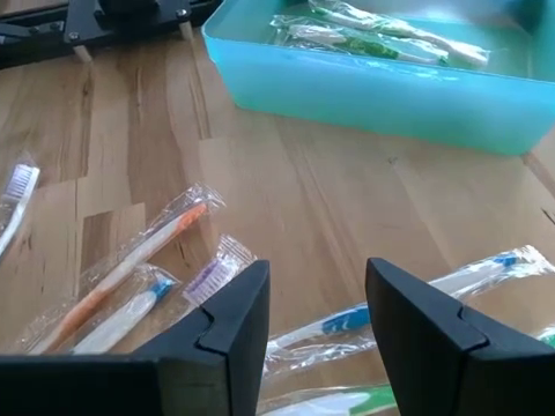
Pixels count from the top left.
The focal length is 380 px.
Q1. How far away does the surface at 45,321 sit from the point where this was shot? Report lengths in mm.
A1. 226 millimetres

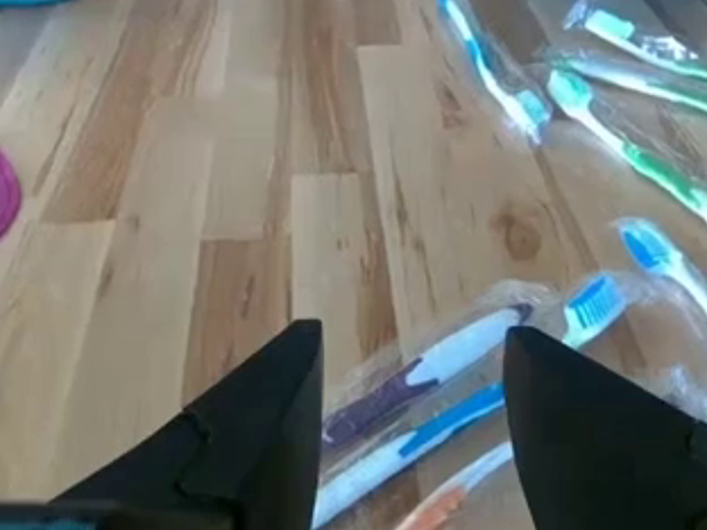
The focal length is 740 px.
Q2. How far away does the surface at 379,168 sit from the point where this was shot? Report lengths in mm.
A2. 393 millimetres

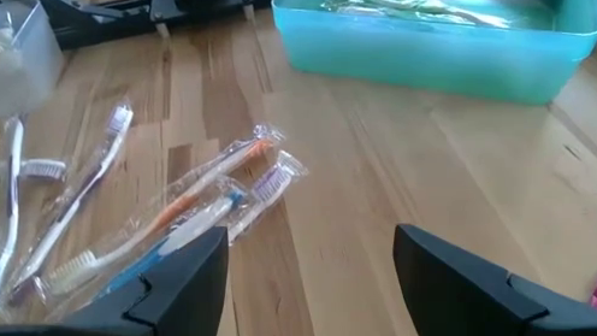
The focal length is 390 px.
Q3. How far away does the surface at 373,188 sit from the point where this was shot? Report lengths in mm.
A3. 284 millimetres

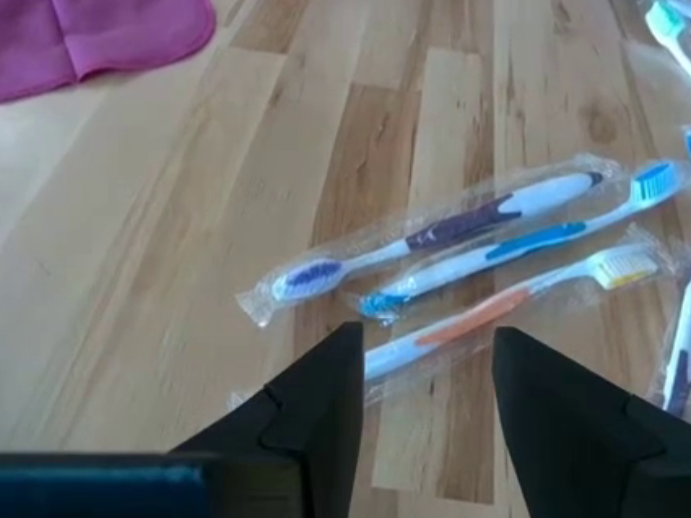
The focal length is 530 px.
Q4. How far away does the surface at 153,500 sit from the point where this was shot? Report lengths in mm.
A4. 36 millimetres

